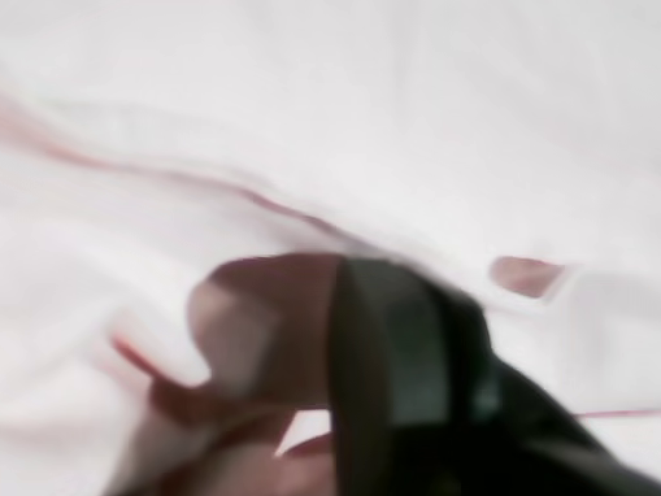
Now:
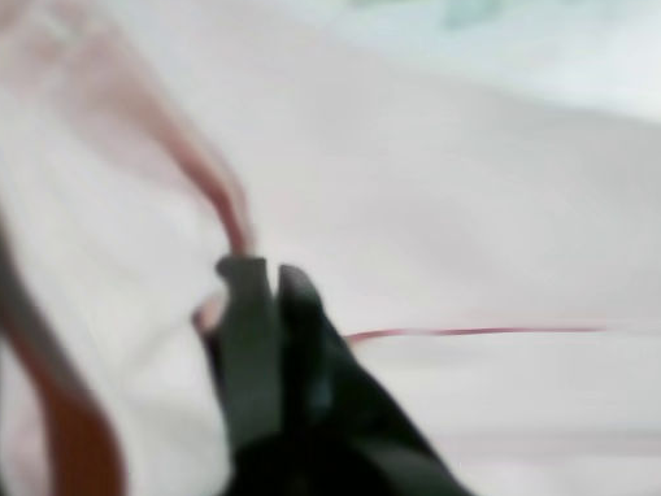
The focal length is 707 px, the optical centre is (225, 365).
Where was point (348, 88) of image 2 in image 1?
out of view
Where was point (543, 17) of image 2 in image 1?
out of view
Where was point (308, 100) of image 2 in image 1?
out of view
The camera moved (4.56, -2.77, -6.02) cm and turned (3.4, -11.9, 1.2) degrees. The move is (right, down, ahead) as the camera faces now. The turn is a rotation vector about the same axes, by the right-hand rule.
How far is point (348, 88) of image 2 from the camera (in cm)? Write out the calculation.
In image 1: out of view, so can't triangulate
Depth ≈ 19.9 cm
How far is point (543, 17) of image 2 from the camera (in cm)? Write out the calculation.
In image 1: out of view, so can't triangulate
Depth ≈ 22.4 cm
